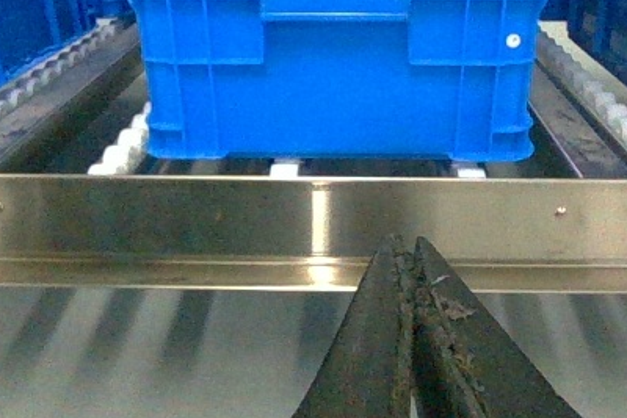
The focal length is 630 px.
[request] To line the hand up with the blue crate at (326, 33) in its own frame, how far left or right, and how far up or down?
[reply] In the end effector's frame, pointing the fingers straight at the blue crate at (326, 33) calls for a shift of 1.0 inches left and 3.9 inches down.
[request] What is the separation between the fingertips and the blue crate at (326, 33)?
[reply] Straight-line range from the fingertips to the blue crate at (326, 33): 14.8 inches.
